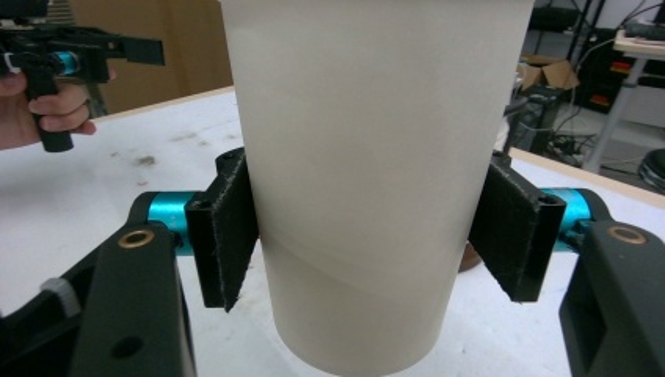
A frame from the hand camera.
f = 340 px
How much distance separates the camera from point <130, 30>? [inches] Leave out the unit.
61.6

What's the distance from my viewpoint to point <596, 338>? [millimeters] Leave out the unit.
62

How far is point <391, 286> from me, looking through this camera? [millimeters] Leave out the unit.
83

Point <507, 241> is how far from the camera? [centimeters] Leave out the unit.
7.9

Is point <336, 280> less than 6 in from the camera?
Yes

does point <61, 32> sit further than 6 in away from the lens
Yes

